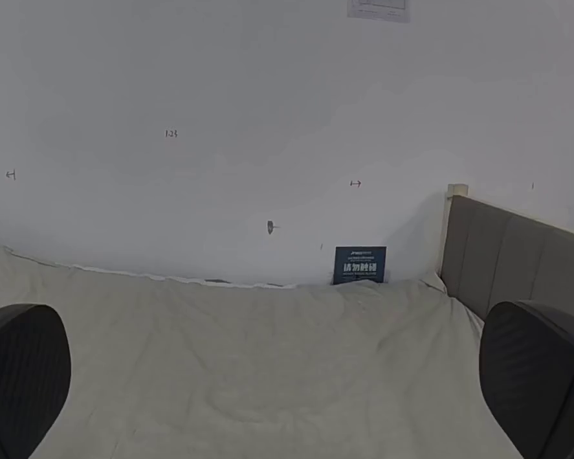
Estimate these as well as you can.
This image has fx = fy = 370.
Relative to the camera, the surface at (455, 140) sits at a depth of 117.5 centimetres.
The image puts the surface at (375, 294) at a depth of 111.6 centimetres.
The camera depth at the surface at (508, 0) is 105.4 centimetres.
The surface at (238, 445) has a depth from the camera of 52.8 centimetres.
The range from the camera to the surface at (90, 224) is 116.6 centimetres.
